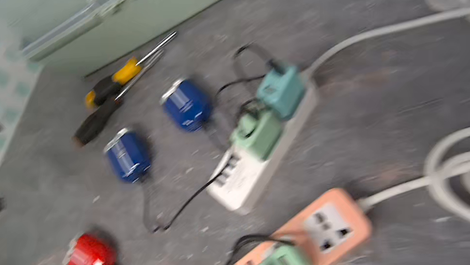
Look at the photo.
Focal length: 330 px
How wide must the gripper open to fit around the teal adapter at pixel <279, 92>? Report lengths in m. No need to be exact. Just the number. 0.05
In this picture, how far from the camera is the teal adapter at pixel <279, 92>? Report lengths in m. No need to be exact. Just the number. 0.32
Please report the distance between the lens and the orange power strip at pixel <332, 227>. Report lengths in m. No need to be exact. Just the number. 0.30
The teal adapter at pixel <279, 92> and the orange power strip at pixel <332, 227>: distance? Report lengths in m. No need to be exact. Just the number. 0.13
